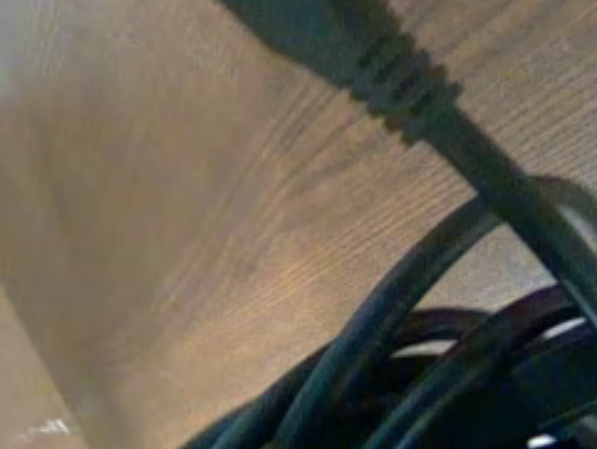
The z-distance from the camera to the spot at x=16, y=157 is 66.9 cm.
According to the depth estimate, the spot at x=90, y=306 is 67.4 cm from the camera.
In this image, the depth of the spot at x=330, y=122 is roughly 28.5 cm.
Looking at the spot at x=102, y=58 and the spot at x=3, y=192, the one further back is the spot at x=3, y=192.
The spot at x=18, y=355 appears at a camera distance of 96.6 cm.
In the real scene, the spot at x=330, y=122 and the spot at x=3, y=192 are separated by 56.1 cm, point to point.
